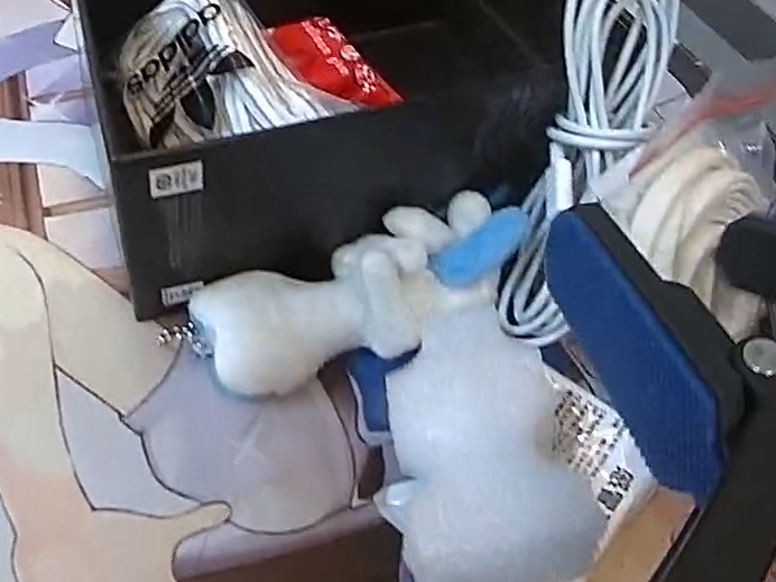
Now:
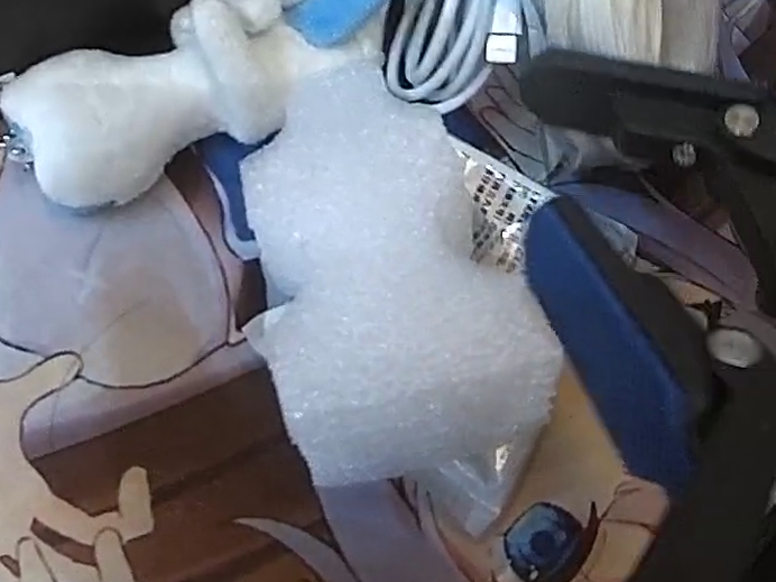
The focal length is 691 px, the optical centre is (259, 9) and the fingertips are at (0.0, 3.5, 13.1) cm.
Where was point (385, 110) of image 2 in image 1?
[497, 341]
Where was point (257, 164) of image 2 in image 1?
[400, 378]
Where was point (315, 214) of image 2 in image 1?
[443, 419]
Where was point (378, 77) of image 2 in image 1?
[492, 314]
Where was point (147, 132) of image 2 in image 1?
[311, 344]
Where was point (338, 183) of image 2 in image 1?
[461, 396]
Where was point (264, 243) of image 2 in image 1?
[400, 437]
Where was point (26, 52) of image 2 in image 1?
[215, 266]
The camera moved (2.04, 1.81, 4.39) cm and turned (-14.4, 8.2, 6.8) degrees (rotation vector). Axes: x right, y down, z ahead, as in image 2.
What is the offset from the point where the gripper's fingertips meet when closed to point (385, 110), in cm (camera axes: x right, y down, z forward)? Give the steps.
In image 1: (497, 341)
Lens distortion: too large to triangulate
Estimated depth ≈ 13.4 cm
Right of the camera = (x - centre x) * depth / focal length = (385 - 259) * 13.4 / 691 = 2.4 cm
Down from the camera = (y - centre y) * depth / focal length = (110 - 9) * 13.4 / 691 = 2.0 cm
From the fingertips = (right, down, depth) - fingertips = (2.4, 2.0, 13.4) - (0.0, 3.5, 13.1) = (2.4, -1.5, 0.3) cm
Between the fingers? maybe
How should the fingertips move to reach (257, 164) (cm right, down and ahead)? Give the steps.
In image 1: (400, 378)
Lens distortion: too large to triangulate
Estimated depth ≈ 12.9 cm
Right of the camera = (x - centre x) * depth / focal length = (257 - 259) * 12.9 / 691 = 0.0 cm
Down from the camera = (y - centre y) * depth / focal length = (164 - 9) * 12.9 / 691 = 2.9 cm
From the fingertips = (right, down, depth) - fingertips = (0.0, 2.9, 12.9) - (0.0, 3.5, 13.1) = (0.0, -0.6, -0.2) cm
Between the fingers? yes
